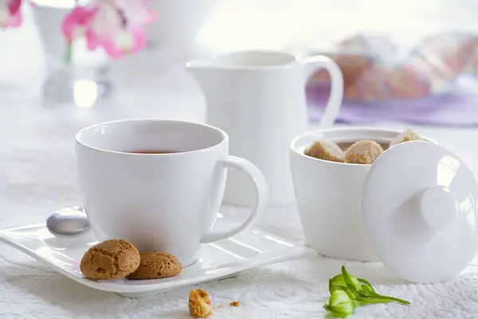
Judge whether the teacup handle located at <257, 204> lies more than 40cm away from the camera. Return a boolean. True
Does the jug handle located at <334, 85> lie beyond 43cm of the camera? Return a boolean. True
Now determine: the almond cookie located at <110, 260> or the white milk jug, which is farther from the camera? The white milk jug
